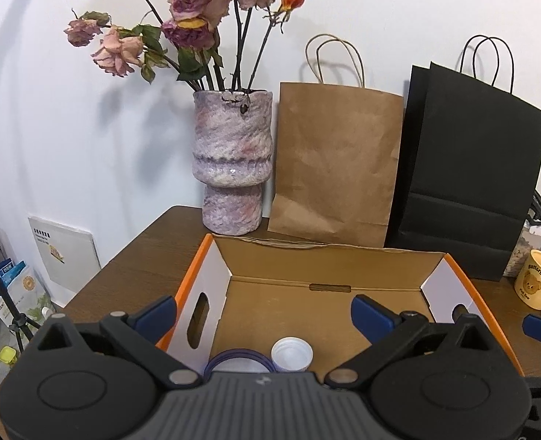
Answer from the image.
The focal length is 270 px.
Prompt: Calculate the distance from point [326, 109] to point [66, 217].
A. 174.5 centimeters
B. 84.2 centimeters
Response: B.

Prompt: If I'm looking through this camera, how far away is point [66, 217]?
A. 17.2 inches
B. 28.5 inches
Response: B.

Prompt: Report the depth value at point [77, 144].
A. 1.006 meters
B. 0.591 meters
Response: B.

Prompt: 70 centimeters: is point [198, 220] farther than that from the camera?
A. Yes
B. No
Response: B.

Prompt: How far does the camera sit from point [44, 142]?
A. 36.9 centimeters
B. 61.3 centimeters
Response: B.

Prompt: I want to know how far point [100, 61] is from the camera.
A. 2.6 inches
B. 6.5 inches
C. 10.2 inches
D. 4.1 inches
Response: C.

